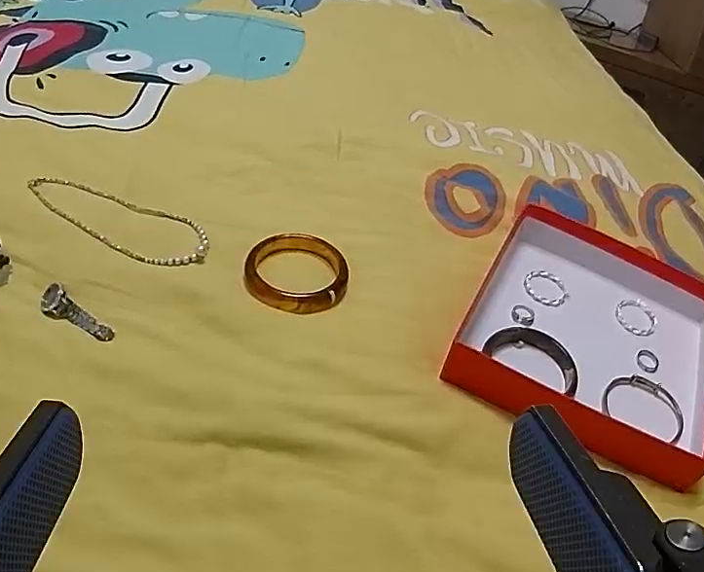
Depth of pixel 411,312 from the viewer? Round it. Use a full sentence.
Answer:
The estimated depth of pixel 411,312 from the camera is 44 centimetres.
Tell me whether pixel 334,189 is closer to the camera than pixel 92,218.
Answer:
No
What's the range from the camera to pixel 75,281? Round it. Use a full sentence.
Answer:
The range from the camera to pixel 75,281 is 41 centimetres.
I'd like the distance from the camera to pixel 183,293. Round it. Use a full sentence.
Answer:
Seen from the camera, pixel 183,293 lies at a depth of 42 centimetres.
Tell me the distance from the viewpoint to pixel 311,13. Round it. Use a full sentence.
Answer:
The depth of pixel 311,13 is 95 centimetres.
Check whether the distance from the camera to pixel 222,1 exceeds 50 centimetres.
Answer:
Yes
